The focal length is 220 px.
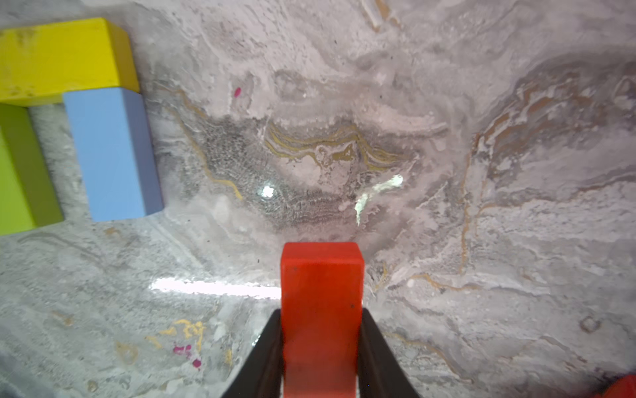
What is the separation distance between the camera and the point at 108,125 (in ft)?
0.36

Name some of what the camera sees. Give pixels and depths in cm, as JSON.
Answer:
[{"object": "red block", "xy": [321, 275], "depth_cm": 7.7}]

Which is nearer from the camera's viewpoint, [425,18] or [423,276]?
[425,18]

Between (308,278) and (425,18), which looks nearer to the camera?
(308,278)

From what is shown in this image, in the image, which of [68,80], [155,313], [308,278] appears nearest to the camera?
[308,278]

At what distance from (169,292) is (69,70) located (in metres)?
0.12

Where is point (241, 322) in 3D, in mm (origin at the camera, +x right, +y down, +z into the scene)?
(-49, 75, 142)

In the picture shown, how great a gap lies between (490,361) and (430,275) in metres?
0.07

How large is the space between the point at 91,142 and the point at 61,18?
0.06 meters

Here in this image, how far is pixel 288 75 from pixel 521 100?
132 millimetres

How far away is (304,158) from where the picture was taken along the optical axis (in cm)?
12.9

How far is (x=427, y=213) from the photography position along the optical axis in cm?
13.5

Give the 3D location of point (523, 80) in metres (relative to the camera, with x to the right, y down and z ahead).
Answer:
(0.115, -0.060, 0.125)

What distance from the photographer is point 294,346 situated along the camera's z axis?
0.08 metres

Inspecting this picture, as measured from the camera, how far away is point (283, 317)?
0.266 ft

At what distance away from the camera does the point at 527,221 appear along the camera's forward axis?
13.7cm

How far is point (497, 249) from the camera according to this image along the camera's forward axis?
0.457 feet

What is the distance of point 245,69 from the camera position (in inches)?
4.76
